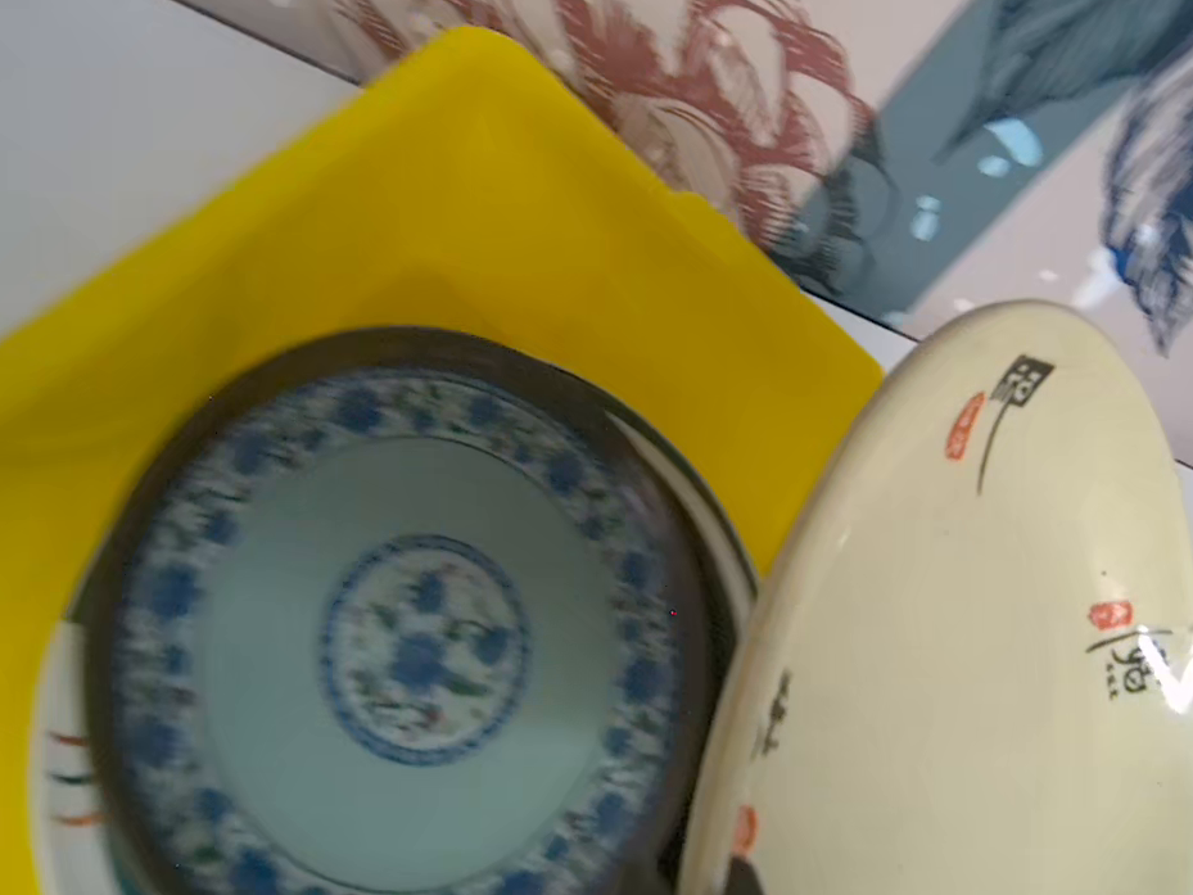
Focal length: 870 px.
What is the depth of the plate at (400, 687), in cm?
20.7
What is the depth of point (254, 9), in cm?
34.3
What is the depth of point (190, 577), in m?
0.194
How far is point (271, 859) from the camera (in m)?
0.185
